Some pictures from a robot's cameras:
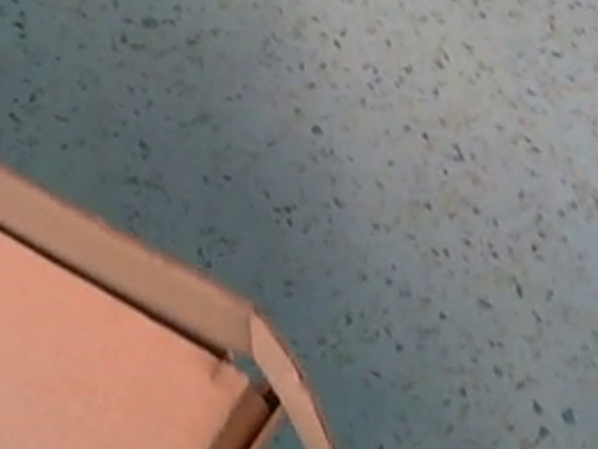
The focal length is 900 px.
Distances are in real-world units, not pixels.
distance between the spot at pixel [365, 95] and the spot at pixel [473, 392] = 0.096 m
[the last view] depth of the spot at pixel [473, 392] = 0.247 m
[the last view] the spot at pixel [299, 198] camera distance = 0.264 m
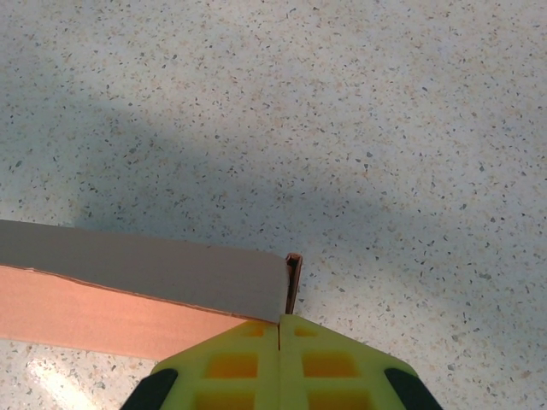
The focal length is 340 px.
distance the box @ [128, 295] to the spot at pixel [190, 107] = 0.184 m
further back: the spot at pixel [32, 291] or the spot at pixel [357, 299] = the spot at pixel [357, 299]
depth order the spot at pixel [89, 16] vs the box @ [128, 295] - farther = the spot at pixel [89, 16]
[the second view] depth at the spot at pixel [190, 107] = 0.252 m
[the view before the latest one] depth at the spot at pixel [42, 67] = 0.271 m
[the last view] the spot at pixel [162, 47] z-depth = 0.267 m
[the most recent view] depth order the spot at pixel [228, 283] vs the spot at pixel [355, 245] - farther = the spot at pixel [355, 245]
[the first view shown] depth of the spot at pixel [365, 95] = 0.279 m
